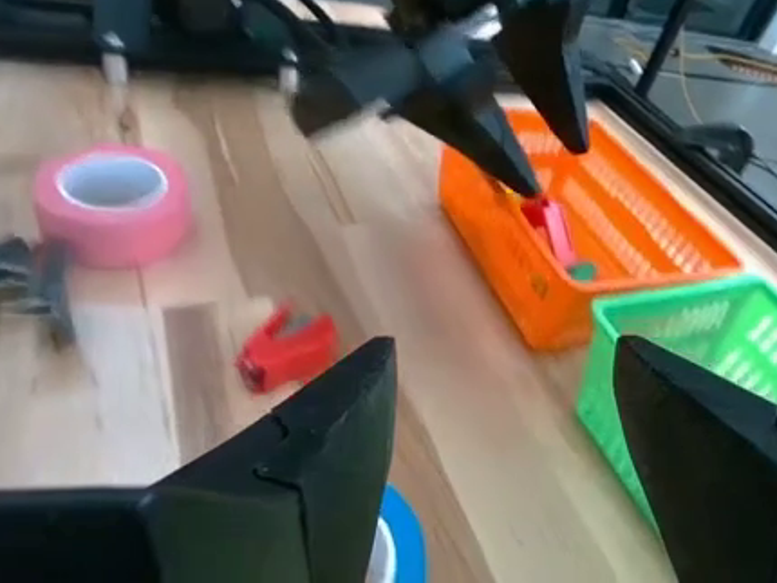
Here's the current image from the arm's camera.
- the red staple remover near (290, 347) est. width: 3.8 cm.
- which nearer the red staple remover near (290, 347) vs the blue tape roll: The blue tape roll.
